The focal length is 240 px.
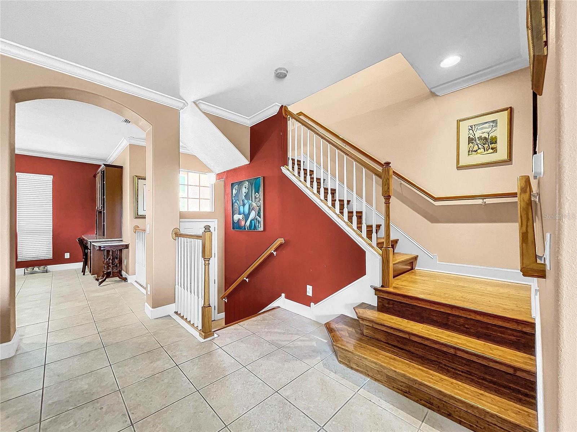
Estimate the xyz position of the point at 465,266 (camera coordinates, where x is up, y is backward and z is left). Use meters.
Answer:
(-0.56, -2.68, -1.98)

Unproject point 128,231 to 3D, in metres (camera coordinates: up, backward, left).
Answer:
(-0.30, -4.68, 3.11)

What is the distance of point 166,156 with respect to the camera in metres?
3.05

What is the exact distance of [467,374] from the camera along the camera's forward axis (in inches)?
61.1

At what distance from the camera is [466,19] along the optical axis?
1.83m

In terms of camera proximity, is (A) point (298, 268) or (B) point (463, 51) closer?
(B) point (463, 51)

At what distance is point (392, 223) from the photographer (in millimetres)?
3252

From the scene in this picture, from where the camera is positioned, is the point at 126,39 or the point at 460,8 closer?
the point at 460,8

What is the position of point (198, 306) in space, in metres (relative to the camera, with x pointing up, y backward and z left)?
(-0.95, -2.51, 0.94)

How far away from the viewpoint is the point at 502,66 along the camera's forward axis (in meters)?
2.37

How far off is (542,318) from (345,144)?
296cm

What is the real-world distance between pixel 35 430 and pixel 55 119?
422cm

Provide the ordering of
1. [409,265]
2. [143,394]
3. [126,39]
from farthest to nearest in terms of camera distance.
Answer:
[409,265] > [126,39] > [143,394]

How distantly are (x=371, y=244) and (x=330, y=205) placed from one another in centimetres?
65

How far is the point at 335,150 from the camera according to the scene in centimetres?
331

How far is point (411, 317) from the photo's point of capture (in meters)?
2.02

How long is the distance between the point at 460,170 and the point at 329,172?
1494 millimetres

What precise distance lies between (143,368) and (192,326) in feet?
2.29

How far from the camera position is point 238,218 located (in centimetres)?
418

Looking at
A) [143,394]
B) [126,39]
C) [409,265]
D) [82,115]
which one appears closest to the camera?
[143,394]

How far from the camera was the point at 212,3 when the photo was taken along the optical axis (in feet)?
5.80

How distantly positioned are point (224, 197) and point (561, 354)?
456 cm
